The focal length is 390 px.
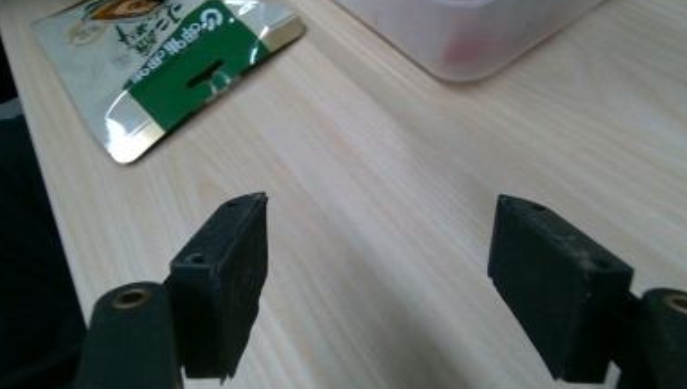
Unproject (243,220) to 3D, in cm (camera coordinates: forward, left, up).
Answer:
(8.4, 2.1, -0.6)

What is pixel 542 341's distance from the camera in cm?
7.9

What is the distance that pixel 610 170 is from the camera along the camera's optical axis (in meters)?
0.156

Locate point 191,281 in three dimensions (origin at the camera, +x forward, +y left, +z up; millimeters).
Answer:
(67, 26, -15)

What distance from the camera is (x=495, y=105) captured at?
0.181 meters

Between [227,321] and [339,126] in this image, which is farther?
[339,126]

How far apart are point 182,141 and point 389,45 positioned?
12.2 cm

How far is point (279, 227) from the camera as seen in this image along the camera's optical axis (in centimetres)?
16.7

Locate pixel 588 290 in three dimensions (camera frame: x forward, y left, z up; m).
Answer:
(0.067, -0.042, -0.016)

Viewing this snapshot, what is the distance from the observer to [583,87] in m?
0.179

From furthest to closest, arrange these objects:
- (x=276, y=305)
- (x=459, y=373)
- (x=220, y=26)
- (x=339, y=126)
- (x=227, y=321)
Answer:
(x=220, y=26) → (x=339, y=126) → (x=276, y=305) → (x=459, y=373) → (x=227, y=321)

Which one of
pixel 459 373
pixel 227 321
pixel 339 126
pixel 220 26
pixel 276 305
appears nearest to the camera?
pixel 227 321

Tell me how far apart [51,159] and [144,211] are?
79 mm

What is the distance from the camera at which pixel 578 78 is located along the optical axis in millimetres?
182

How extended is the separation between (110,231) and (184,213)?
37mm

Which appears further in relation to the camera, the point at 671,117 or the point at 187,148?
the point at 187,148

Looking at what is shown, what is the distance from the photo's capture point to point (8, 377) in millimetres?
214

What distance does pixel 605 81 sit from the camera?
0.178 metres

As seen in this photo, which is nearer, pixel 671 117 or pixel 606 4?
pixel 671 117

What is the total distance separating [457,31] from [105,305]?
0.151 m

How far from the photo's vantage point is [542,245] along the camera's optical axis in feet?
0.258

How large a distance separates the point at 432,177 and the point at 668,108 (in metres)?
0.104

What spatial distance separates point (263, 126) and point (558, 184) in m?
0.137
